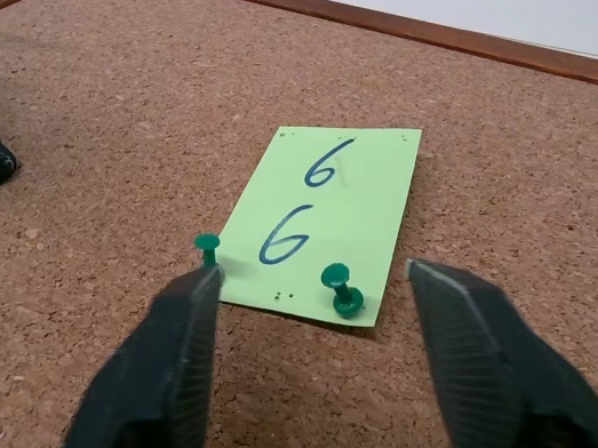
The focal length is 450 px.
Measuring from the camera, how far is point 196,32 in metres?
0.227

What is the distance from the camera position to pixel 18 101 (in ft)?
0.605

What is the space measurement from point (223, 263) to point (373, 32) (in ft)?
0.526

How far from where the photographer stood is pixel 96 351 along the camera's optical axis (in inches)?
4.27

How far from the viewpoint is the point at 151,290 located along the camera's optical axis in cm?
12.1

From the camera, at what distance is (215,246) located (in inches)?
4.96

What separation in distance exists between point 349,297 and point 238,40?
0.521ft

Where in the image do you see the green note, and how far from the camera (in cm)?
[324, 221], 14.0 cm

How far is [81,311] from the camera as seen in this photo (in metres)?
0.116

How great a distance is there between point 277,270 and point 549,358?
7.3cm

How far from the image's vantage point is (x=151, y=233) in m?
0.135

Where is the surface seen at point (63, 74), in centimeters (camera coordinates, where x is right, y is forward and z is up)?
(-10.9, 19.9, 6.9)

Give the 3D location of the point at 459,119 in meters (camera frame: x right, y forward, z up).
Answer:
(0.063, 0.179, 0.041)

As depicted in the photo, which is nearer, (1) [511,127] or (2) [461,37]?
(1) [511,127]

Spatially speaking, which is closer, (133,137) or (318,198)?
(318,198)

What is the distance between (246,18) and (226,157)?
116mm

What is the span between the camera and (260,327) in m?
0.115

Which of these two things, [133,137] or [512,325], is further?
[133,137]
